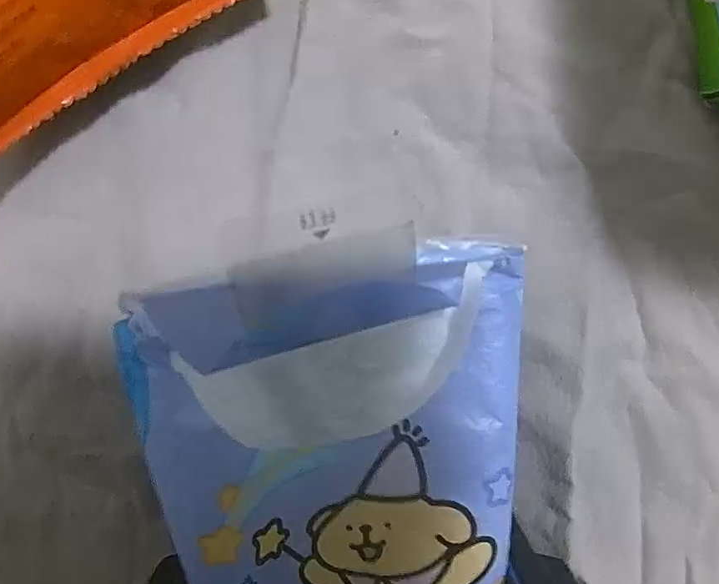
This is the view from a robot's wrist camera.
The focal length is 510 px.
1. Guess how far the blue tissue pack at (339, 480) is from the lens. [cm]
I'd estimate 7.7 centimeters.
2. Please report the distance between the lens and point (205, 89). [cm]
Maybe 10.1 centimeters.
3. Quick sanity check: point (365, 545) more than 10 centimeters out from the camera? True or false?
false
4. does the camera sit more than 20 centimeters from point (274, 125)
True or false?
false
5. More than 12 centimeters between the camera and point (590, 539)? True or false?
false
